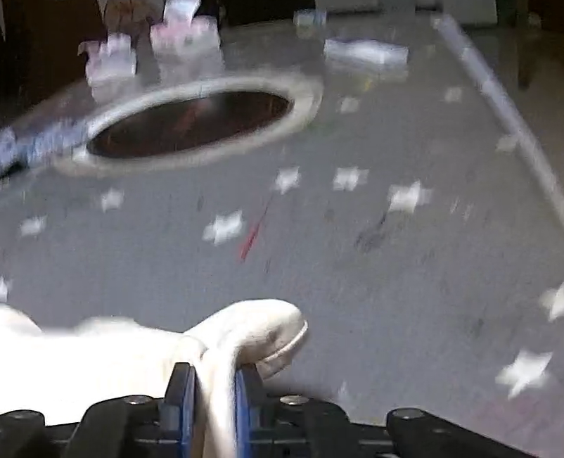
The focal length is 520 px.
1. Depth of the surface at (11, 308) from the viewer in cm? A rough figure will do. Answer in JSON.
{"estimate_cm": 30}
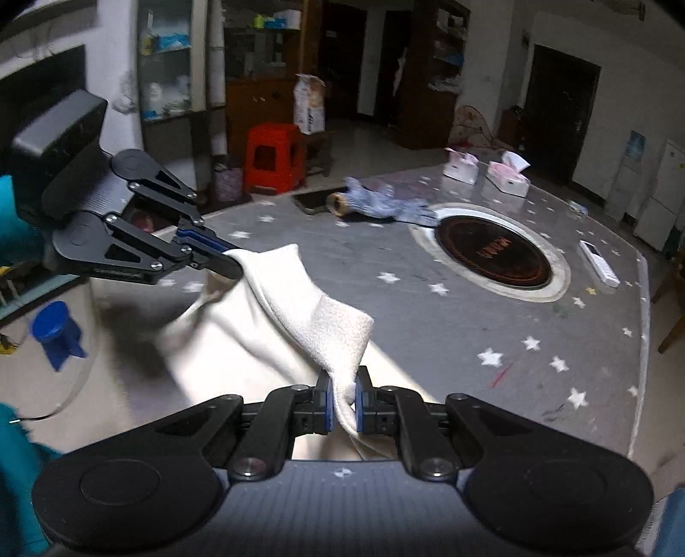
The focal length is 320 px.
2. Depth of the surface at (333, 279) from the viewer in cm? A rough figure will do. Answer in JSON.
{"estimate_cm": 41}
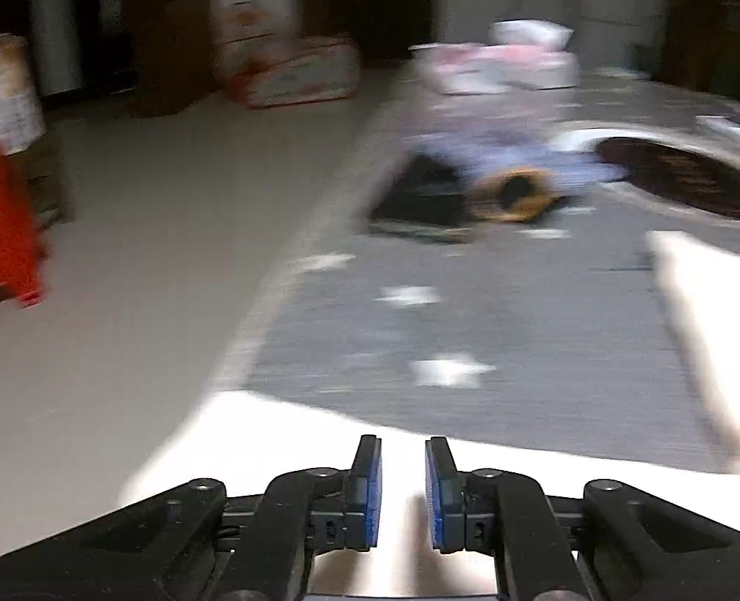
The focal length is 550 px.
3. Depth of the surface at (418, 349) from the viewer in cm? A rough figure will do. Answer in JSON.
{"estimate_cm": 27}
